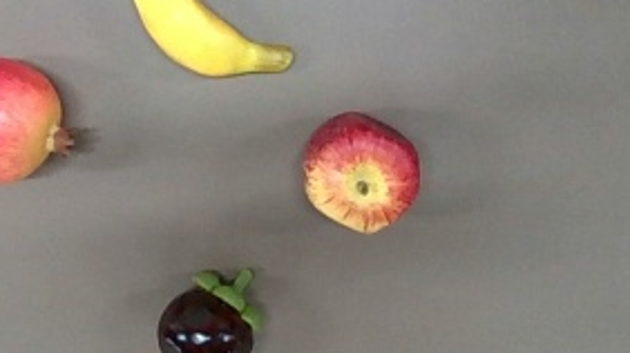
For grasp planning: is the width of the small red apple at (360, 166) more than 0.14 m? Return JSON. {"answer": false}
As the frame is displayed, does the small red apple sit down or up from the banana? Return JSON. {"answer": "down"}
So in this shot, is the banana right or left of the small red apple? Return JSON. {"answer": "left"}
